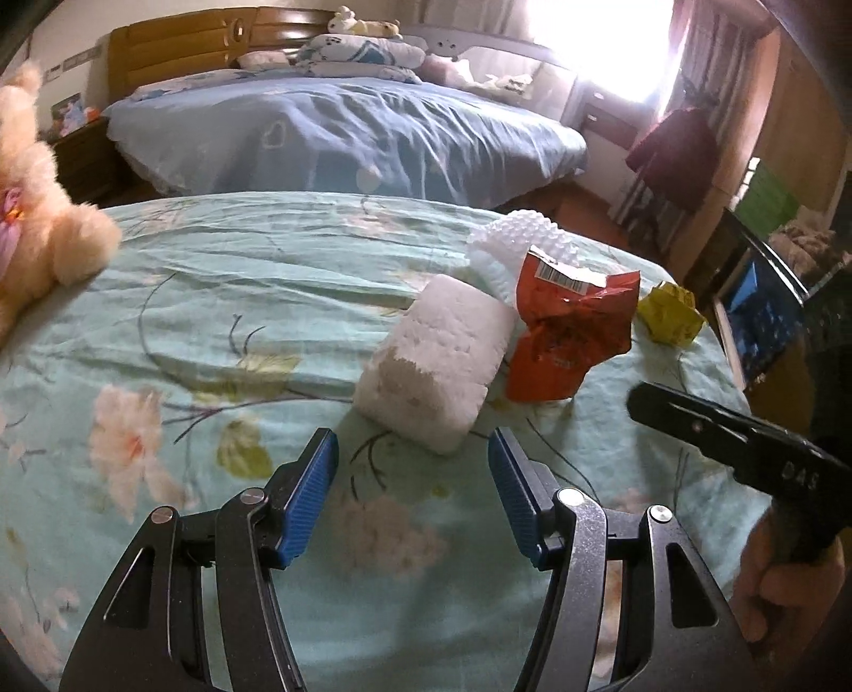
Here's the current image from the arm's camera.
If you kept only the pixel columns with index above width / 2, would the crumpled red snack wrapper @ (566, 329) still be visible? Yes.
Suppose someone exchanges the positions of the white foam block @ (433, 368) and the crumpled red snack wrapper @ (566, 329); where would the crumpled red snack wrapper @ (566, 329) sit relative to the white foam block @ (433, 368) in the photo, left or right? Left.
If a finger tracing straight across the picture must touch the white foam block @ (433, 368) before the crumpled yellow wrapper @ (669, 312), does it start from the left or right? Left.
